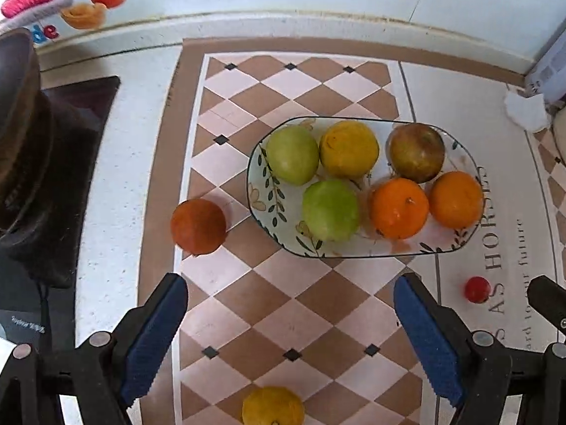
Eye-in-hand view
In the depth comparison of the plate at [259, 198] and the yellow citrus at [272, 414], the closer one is the yellow citrus.
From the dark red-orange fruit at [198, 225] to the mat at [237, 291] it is 3 inches.
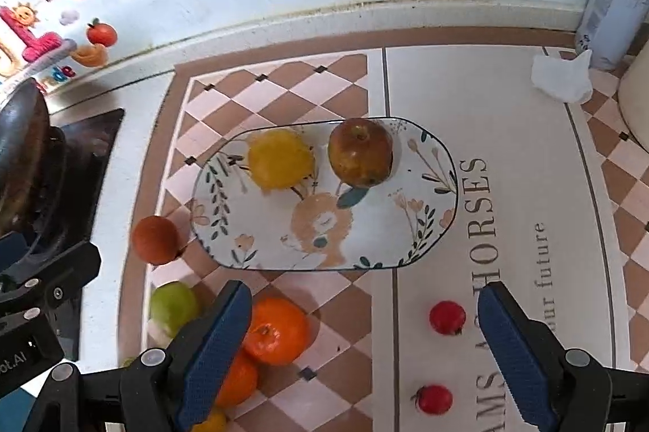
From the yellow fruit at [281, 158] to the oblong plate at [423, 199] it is 6 inches.
